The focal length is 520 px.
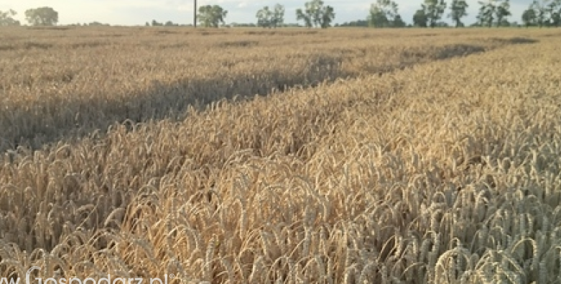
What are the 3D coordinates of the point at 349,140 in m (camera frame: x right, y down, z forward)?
(0.55, -0.01, 4.14)

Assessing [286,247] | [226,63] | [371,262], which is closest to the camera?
[371,262]

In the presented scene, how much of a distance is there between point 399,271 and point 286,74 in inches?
358

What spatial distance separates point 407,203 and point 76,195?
2.10m

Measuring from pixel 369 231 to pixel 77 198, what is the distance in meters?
1.91

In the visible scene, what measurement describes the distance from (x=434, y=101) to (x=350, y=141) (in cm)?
234

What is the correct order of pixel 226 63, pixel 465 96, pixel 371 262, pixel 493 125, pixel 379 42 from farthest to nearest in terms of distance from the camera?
pixel 379 42
pixel 226 63
pixel 465 96
pixel 493 125
pixel 371 262

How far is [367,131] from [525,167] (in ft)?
4.50

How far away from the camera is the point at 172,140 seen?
4360 mm

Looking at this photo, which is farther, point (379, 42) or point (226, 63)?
point (379, 42)

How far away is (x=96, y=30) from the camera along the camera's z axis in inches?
1692

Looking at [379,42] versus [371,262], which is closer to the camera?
[371,262]

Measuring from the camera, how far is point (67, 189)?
11.3 feet

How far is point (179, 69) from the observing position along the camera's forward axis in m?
10.7

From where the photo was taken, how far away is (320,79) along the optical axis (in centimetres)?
1136

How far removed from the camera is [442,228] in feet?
8.12

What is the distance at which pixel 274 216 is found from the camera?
2.51 metres

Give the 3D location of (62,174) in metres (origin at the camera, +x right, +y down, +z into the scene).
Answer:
(-1.50, 0.22, 3.61)

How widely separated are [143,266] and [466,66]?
11.2 metres

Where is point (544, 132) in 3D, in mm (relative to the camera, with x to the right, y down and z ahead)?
(2147, -76, 4223)

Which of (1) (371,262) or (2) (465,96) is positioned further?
(2) (465,96)

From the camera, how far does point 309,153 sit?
12.6 ft

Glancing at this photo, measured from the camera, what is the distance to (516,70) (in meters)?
10.2
